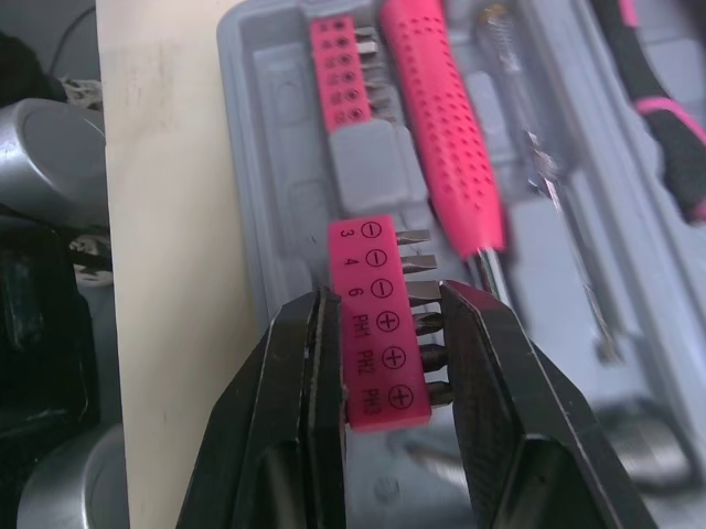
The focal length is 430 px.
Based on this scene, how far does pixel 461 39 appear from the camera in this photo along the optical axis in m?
0.156

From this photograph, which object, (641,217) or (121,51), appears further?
(121,51)

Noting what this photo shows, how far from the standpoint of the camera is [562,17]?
148 millimetres

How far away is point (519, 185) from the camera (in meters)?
0.138

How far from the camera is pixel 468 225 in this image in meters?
0.127

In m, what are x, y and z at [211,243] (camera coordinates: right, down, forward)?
(-0.047, -0.006, 0.145)

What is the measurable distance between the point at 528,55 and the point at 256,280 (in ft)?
0.383

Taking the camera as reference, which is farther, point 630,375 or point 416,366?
point 630,375

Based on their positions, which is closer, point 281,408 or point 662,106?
point 281,408

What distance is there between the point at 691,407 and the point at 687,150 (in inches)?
3.04

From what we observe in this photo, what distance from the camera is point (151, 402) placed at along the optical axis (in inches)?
5.27

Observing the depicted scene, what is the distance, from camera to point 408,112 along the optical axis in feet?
0.468

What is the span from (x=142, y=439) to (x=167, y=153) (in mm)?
96

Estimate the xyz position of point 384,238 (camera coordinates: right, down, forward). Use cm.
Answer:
(0.8, -0.6, 10.5)

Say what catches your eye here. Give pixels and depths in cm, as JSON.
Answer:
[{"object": "pink bit strip", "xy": [366, 266], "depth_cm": 10.2}]

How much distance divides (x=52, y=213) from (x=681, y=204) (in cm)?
38.1

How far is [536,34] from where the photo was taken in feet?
0.476

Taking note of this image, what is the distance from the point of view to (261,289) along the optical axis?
130mm
